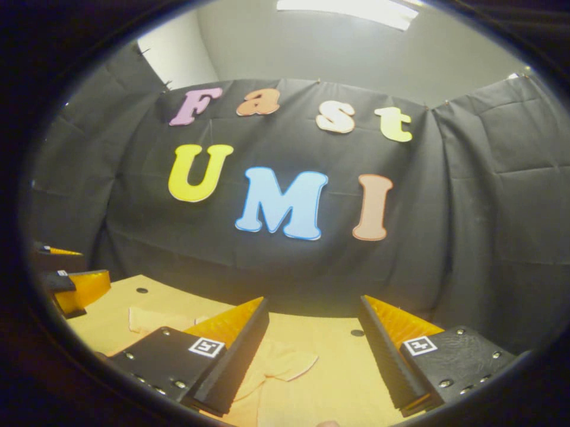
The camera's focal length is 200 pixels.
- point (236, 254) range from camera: 73.8 centimeters.
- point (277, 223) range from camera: 75.6 centimeters.
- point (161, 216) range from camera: 77.3 centimeters.
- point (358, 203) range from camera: 73.2 centimeters.
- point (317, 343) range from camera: 44.5 centimeters.
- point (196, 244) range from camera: 75.0 centimeters.
